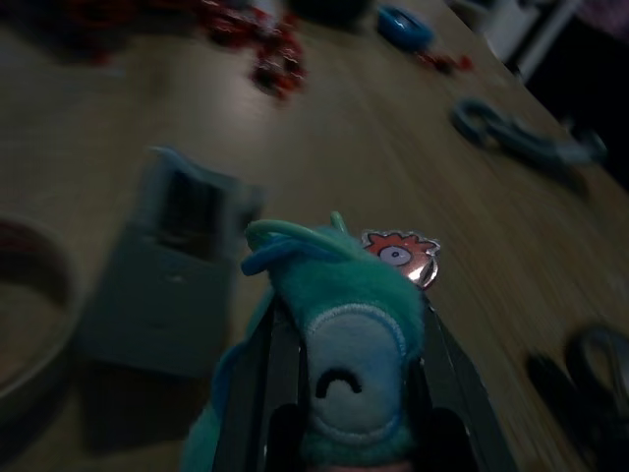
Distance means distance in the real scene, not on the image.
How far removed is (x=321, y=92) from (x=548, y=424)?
301 mm

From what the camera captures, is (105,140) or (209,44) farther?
(209,44)

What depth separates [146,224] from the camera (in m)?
0.165

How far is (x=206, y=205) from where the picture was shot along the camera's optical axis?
18.8 centimetres

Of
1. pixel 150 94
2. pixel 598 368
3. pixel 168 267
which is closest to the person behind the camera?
pixel 168 267

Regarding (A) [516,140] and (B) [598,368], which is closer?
(B) [598,368]

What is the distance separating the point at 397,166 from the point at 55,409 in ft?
0.883

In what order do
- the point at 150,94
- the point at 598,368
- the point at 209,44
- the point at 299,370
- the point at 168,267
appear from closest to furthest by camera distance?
the point at 299,370 < the point at 168,267 < the point at 598,368 < the point at 150,94 < the point at 209,44

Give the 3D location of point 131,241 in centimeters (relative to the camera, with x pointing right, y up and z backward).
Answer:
(-7.1, 0.1, -15.5)

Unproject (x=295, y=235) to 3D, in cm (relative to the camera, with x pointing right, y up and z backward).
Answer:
(-0.4, 0.2, -8.7)

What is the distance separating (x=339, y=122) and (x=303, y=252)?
273 millimetres

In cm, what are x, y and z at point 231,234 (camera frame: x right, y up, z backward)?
(-3.8, 0.4, -18.3)

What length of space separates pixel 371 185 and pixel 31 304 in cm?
21.7

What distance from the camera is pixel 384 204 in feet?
0.942

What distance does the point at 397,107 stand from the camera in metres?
0.386

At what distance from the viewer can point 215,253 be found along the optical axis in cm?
17.4

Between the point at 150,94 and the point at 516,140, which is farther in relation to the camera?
the point at 516,140

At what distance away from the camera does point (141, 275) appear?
0.499 ft

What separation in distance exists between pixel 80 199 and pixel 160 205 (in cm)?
6.9

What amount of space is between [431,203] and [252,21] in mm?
249

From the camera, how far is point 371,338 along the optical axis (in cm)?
7.3

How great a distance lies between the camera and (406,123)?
14.70 inches

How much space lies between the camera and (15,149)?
0.220 metres
